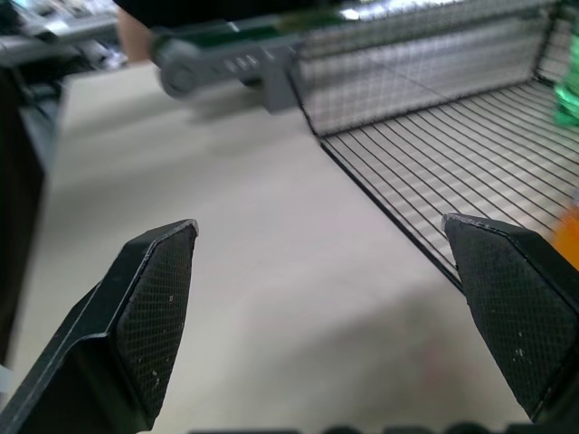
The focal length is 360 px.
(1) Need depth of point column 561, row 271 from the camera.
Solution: 0.06 m
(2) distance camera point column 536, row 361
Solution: 0.07 m
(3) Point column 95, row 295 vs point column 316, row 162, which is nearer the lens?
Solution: point column 95, row 295
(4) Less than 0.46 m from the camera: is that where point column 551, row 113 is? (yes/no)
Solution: yes
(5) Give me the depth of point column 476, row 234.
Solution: 0.09 m
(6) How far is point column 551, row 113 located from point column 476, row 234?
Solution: 0.32 m
